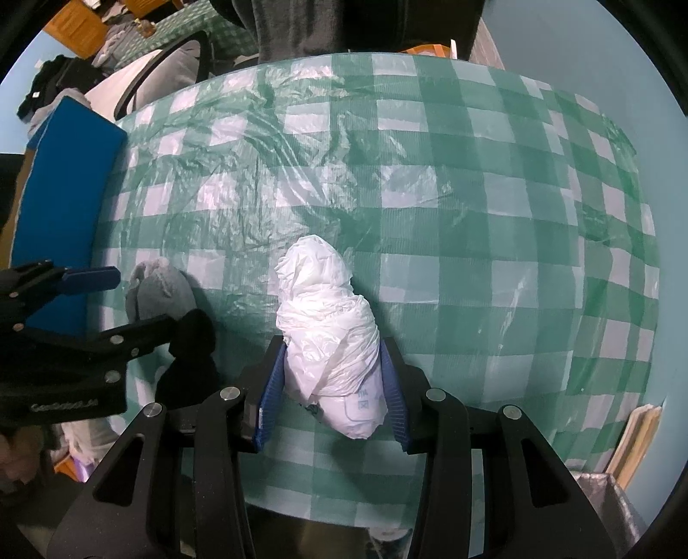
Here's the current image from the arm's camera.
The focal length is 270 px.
Seen from the camera, of the grey sock at (158, 290) and the white plastic bag at (328, 327) the further one is the grey sock.
Looking through the camera, the green-and-white checked cloth at (478, 198) is about 6 inches away.
